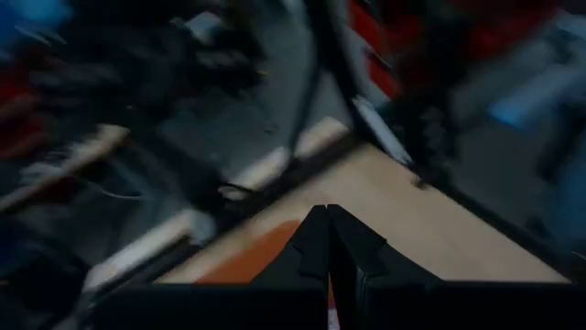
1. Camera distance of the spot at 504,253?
I'd estimate 37.2 cm.
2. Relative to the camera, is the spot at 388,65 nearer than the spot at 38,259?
Yes
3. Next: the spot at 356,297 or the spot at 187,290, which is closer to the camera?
It looks like the spot at 187,290 is nearer.
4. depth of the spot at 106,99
Close to 24.6 cm.
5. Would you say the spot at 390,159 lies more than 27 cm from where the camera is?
Yes
